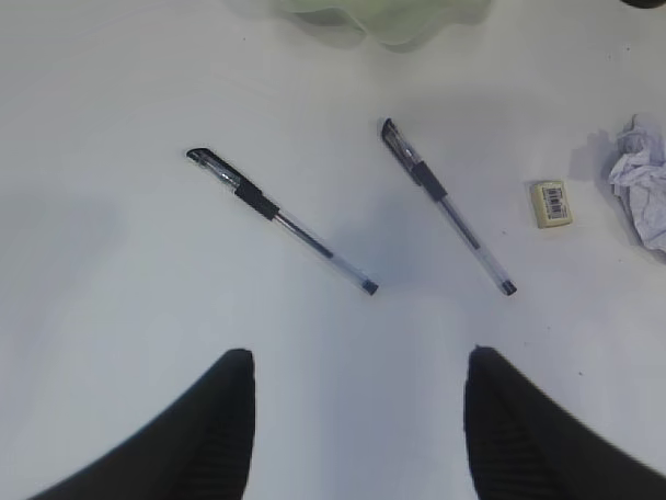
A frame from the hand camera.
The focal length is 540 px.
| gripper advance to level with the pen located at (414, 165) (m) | 0.272 |
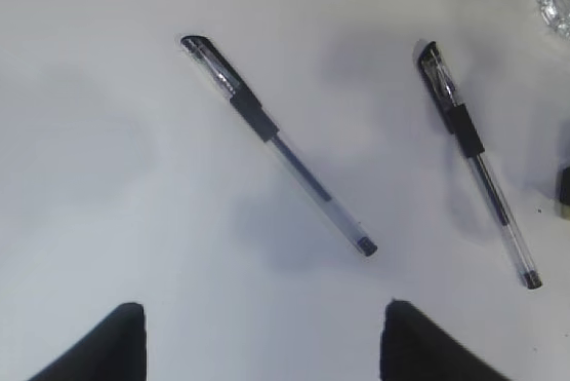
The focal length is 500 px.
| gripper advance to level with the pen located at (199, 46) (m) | 0.172 |
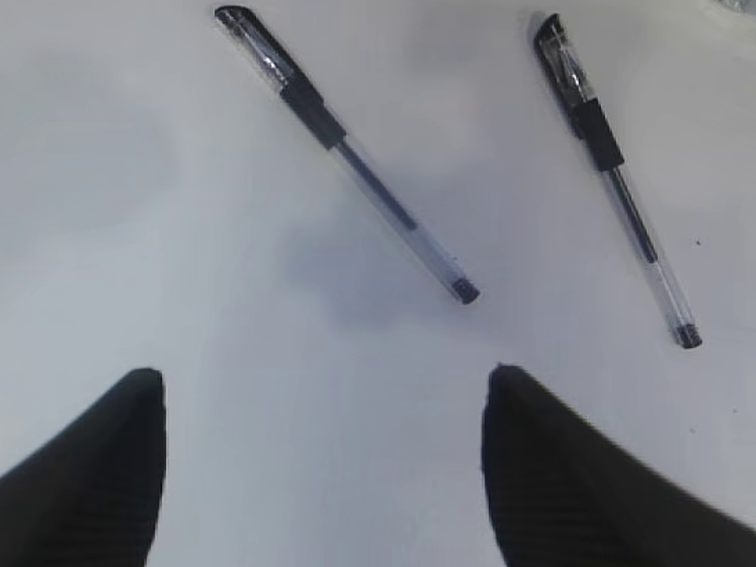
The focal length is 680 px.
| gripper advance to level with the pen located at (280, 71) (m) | 0.168 |
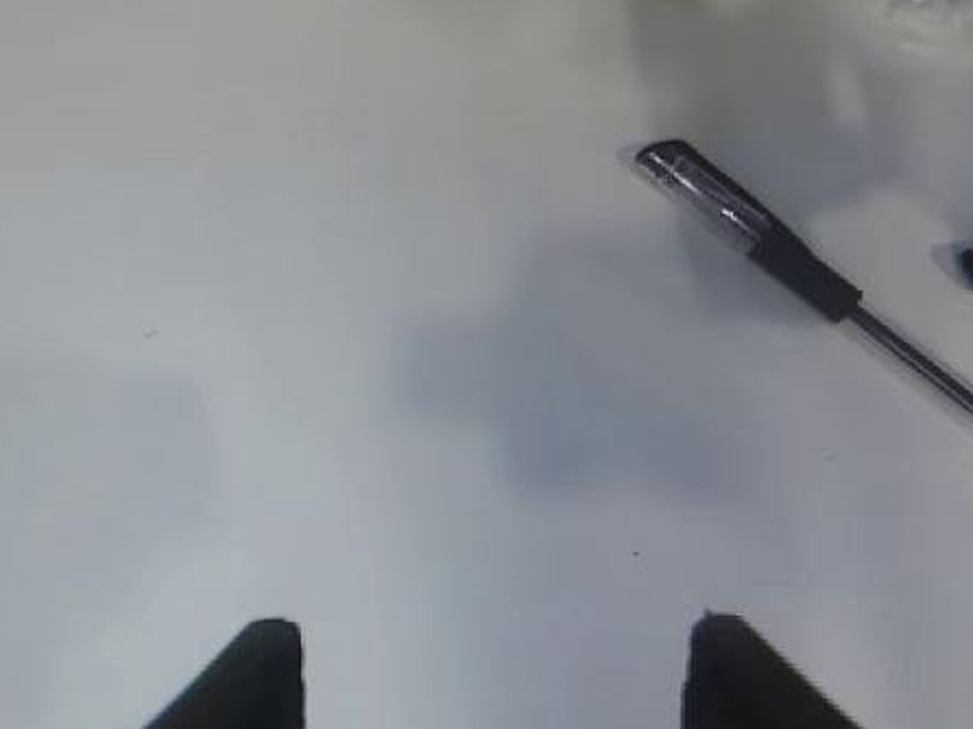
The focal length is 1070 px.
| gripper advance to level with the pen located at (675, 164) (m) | 0.184 |
